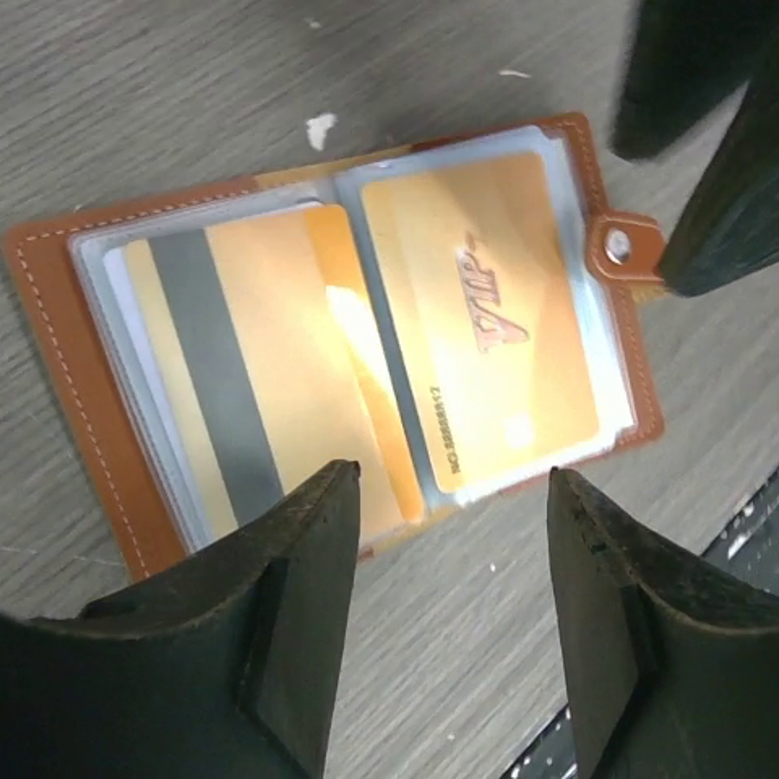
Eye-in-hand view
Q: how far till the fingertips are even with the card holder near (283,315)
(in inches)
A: 1.6 in.
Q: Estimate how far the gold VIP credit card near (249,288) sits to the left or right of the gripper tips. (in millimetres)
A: Left: 48 mm.
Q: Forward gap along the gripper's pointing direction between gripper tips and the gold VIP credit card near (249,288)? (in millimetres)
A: 44 mm.
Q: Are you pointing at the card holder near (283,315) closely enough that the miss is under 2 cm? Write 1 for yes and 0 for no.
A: 0
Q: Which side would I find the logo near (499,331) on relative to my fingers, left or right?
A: Right.
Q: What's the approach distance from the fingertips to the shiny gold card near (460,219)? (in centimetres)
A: 7.6 cm.
